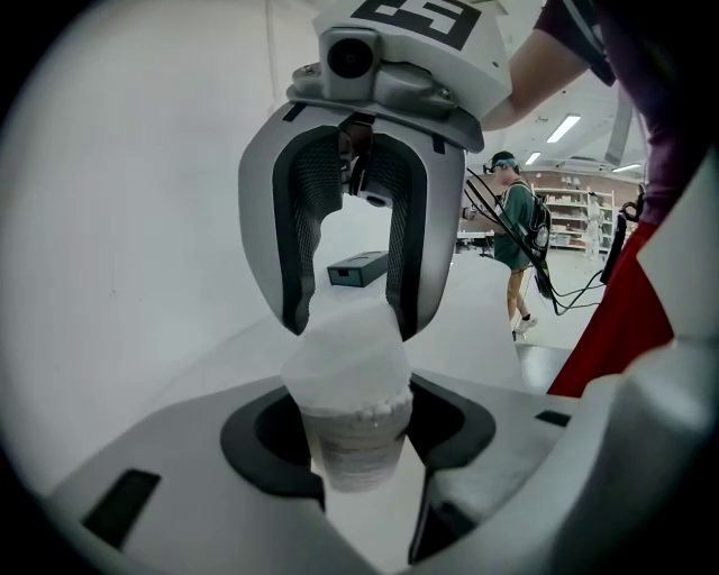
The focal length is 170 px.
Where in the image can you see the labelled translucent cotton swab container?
(354,440)

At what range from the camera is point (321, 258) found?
23.21 inches

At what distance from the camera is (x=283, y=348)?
0.992 ft

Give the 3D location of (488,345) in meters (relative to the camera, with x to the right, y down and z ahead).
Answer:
(0.194, 0.088, 0.212)

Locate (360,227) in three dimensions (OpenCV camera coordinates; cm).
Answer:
(0.3, -26.9, 74.0)

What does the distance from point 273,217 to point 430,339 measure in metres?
0.270

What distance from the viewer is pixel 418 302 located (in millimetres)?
85

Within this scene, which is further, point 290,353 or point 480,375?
point 290,353

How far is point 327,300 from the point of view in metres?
0.495

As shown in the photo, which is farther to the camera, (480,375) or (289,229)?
(480,375)

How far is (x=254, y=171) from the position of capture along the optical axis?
7.2 cm

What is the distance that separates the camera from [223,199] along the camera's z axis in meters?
0.323

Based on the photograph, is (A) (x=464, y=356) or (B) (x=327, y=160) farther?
(A) (x=464, y=356)

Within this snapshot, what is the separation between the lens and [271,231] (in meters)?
0.076

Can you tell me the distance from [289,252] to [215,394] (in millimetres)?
274

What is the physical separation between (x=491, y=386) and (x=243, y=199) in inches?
10.31

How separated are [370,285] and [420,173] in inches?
18.33

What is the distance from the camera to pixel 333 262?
632 mm
